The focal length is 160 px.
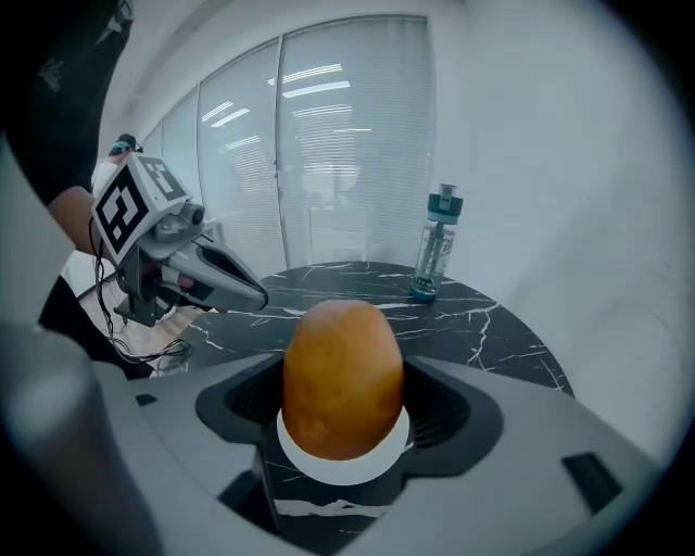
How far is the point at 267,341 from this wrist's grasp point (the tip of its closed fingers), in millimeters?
217

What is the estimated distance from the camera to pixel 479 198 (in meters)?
0.653

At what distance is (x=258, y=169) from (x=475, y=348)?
161.6 centimetres

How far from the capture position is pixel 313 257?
42.37 inches

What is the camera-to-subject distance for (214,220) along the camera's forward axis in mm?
1365

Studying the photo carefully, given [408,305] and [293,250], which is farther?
[293,250]

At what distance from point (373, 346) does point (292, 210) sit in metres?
1.344

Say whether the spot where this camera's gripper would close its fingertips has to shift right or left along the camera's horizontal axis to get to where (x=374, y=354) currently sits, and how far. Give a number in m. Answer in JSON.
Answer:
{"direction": "right", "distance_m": 0.019}

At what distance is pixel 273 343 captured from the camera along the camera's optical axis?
262 mm

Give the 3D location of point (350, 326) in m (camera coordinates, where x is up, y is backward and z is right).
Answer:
(-0.023, -0.073, 0.002)

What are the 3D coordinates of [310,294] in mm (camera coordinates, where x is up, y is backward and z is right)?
(-45, -395, -90)

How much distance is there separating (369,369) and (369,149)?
119.1cm

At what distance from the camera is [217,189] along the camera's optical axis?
4.110 ft

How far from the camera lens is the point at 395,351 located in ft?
0.245

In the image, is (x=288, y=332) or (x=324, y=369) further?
(x=288, y=332)

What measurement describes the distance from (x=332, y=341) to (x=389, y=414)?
44 millimetres

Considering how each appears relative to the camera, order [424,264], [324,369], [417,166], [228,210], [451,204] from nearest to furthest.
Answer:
[324,369]
[451,204]
[424,264]
[417,166]
[228,210]

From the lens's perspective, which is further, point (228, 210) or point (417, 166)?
point (228, 210)

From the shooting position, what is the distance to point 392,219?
3.516ft

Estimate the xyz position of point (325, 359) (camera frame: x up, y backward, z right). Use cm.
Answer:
(-3.5, -6.3, -0.9)

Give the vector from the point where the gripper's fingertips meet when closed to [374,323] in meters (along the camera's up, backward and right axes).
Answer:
(0.030, 0.028, 0.020)

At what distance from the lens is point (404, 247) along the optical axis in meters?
1.141

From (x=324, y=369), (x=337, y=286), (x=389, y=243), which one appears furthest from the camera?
(x=389, y=243)

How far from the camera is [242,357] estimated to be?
0.230 metres

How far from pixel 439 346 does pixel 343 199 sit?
1075mm

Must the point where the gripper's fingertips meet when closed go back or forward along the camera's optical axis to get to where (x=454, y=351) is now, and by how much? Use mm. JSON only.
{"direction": "forward", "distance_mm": 141}

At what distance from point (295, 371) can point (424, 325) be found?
0.310 metres
